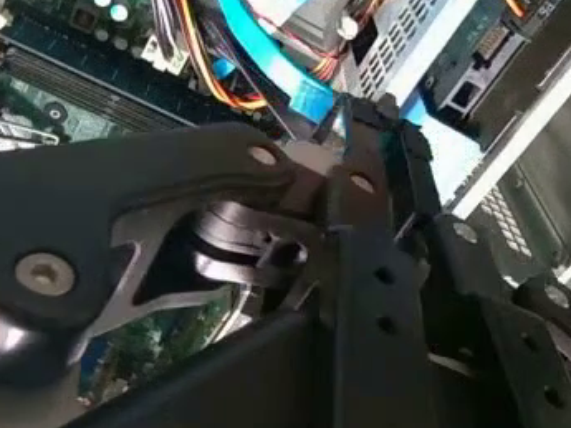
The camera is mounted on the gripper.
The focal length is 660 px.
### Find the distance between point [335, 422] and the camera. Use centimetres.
6.6 centimetres

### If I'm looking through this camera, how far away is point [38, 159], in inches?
3.4 inches

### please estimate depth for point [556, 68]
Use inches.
7.2 inches

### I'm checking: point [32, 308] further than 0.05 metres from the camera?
Yes

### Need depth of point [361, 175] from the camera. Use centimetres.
12.0 centimetres

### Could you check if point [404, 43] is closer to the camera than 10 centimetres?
No

